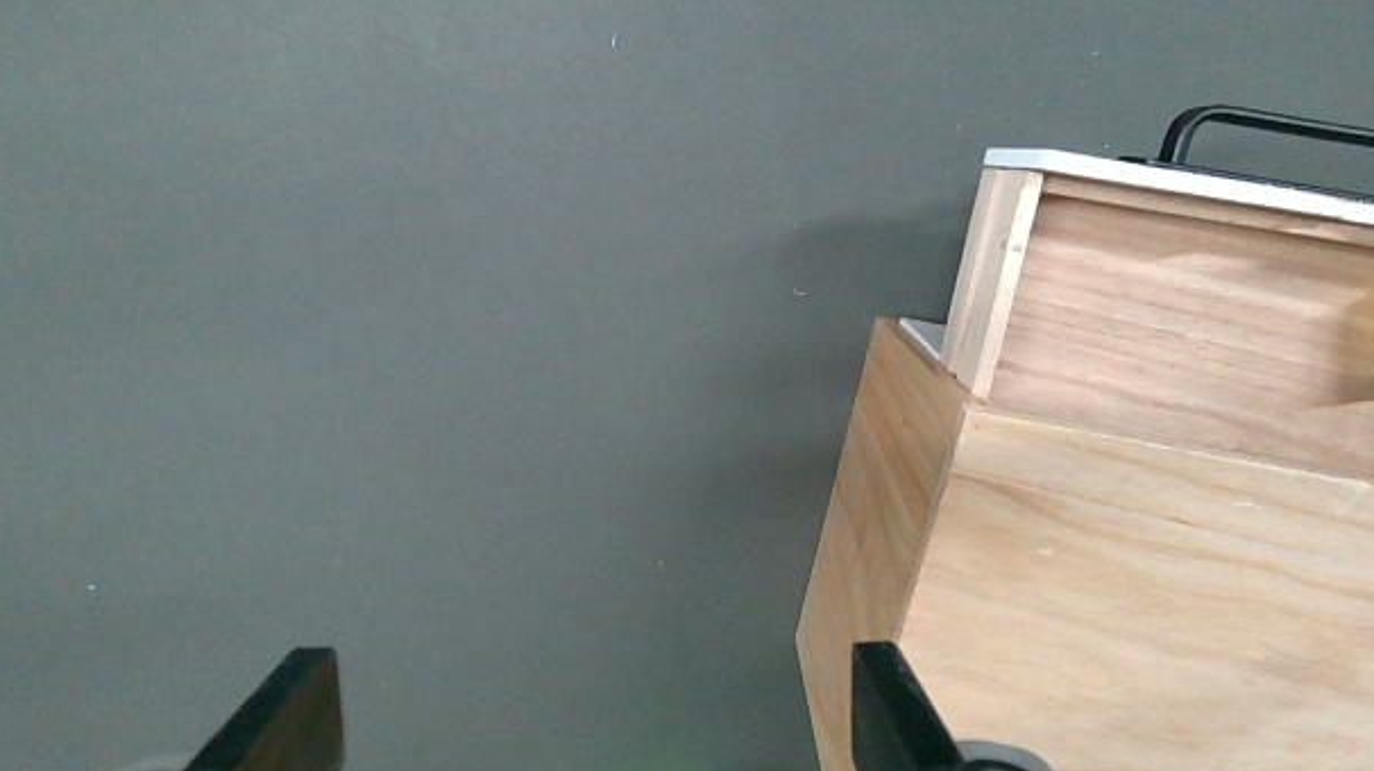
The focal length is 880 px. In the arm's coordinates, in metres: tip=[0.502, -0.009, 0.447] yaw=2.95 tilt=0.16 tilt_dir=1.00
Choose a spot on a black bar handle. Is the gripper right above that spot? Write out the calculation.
Black bar handle: at (1234, 116)
Where the gripper would land: (679, 302)
Error right in the image ~ 0.271 m
Error up in the image ~ 0.111 m
Image right, in the arm's axes = (cos(yaw), sin(yaw)) = (cos(2.95), sin(2.95)) = (-0.982, 0.190)
Image up, in the arm's axes = (-sin(yaw), cos(yaw)) = (-0.190, -0.982)
Move = error right * image right + error up * image up = 0.271 * (-0.982, 0.190) + 0.111 * (-0.190, -0.982) = (-0.287, -0.058) m
New position = tip + move = (0.502, -0.009) + (-0.287, -0.058) = (0.215, -0.067) m
Length of the move = sqrt((-0.287)**2 + (-0.058)**2) = 0.293 m
Lined up (within 0.02 m)? 0.293 >= 0.02, so no
